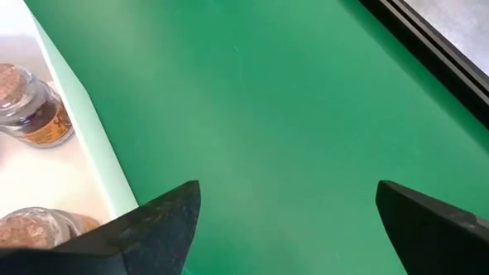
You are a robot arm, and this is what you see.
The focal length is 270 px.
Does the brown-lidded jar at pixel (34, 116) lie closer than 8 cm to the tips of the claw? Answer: nope
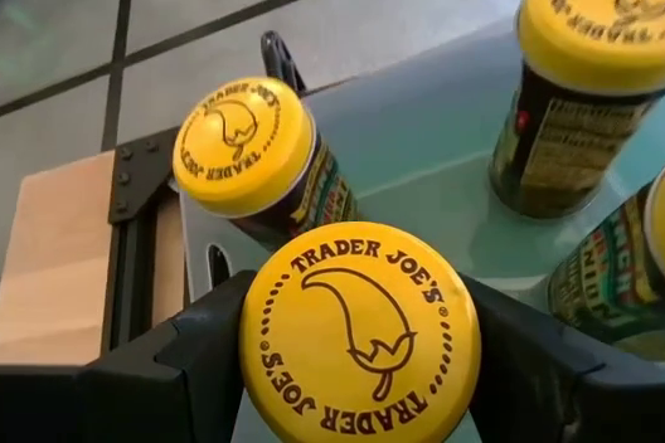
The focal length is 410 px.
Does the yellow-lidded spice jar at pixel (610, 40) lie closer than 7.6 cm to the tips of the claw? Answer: nope
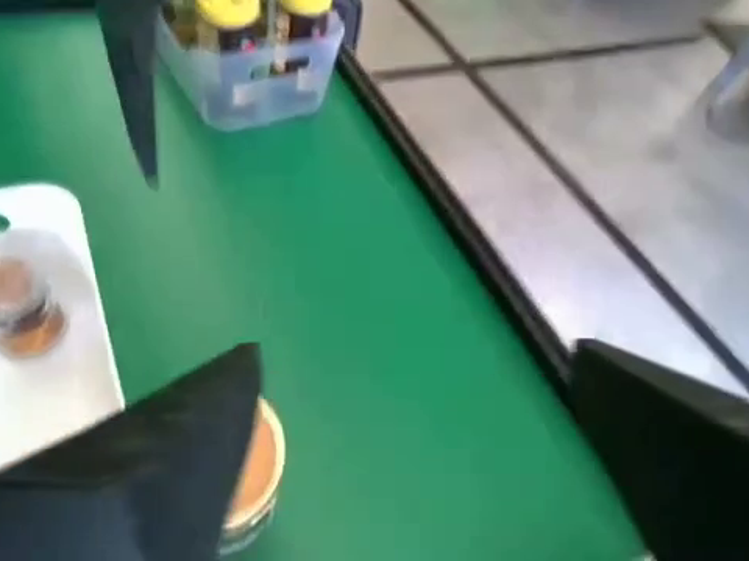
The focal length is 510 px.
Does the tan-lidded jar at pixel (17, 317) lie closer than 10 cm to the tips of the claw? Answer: nope
